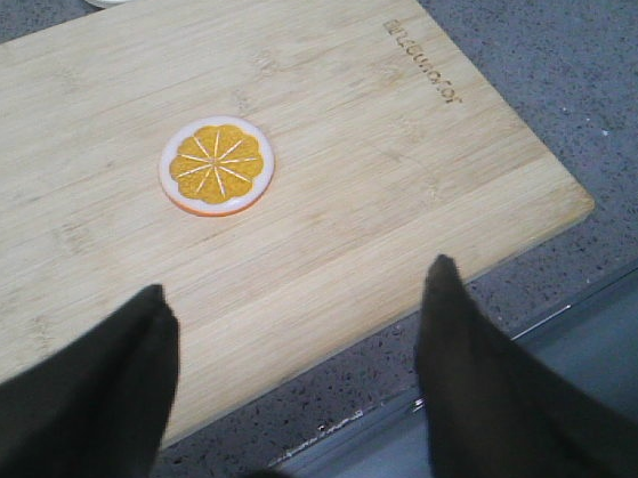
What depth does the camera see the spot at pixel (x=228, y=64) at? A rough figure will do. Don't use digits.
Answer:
Three hundred eighteen millimetres.
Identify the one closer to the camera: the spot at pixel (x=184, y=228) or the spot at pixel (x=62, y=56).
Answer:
The spot at pixel (x=184, y=228).
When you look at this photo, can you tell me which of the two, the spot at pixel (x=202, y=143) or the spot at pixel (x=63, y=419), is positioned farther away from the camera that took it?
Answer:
The spot at pixel (x=202, y=143).
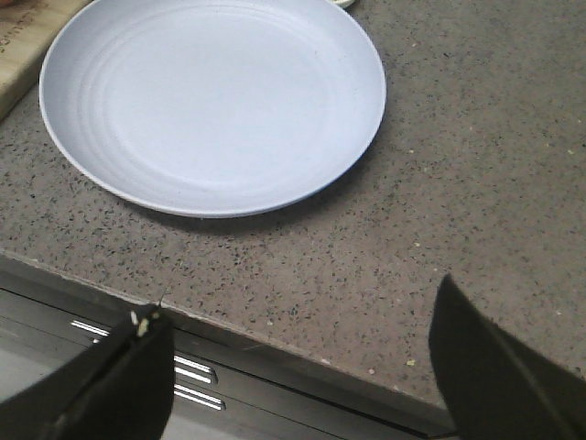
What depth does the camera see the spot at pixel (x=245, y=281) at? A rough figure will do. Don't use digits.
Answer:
Two hundred sixty-two millimetres.
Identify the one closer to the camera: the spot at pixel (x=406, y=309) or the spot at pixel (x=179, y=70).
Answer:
The spot at pixel (x=406, y=309).
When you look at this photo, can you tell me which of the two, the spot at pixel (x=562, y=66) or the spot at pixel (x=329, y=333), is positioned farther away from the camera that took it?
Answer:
The spot at pixel (x=562, y=66).
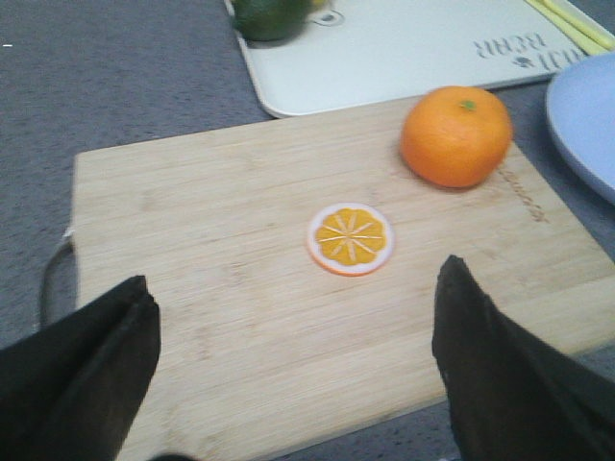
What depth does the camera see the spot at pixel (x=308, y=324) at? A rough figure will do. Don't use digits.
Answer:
Two hundred seventy-three millimetres.
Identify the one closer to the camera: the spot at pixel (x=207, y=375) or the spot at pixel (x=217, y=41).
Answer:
The spot at pixel (x=207, y=375).
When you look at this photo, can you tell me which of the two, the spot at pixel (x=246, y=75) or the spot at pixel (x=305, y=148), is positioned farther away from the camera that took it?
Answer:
The spot at pixel (x=246, y=75).
